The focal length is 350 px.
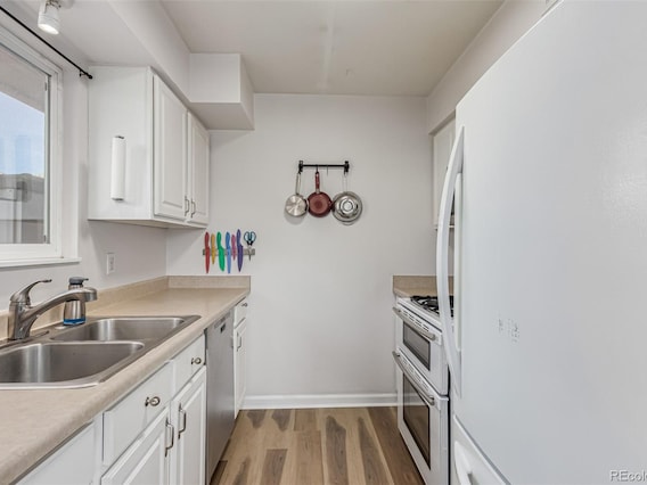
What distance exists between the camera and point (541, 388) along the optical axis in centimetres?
65

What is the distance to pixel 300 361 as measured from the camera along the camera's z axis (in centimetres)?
280

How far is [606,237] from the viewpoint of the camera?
0.51 metres

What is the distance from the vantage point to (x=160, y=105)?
1841mm

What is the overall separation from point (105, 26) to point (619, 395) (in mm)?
1944

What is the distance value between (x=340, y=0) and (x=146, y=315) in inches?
71.2

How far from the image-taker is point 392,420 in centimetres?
255

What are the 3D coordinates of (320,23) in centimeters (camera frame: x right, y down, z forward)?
(-2, -120, 194)

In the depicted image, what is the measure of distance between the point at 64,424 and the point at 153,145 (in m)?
1.46

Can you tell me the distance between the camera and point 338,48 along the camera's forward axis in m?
2.17

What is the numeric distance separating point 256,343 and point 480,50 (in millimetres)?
2472

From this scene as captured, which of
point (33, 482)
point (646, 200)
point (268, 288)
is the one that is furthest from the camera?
point (268, 288)

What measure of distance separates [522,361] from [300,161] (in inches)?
92.5

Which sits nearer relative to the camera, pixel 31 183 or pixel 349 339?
pixel 31 183

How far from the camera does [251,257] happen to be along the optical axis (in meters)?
2.79

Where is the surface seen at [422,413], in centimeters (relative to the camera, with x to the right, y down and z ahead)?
(50, 87, 181)

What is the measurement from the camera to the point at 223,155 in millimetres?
2794

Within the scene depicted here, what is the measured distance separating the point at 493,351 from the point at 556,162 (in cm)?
44

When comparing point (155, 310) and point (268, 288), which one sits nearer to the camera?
point (155, 310)

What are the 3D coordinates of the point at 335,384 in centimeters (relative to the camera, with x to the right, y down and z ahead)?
(9, 112, 280)

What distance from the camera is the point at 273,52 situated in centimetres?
223

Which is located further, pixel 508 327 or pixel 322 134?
pixel 322 134

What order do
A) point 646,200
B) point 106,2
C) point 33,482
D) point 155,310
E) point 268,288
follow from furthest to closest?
point 268,288 → point 155,310 → point 106,2 → point 33,482 → point 646,200
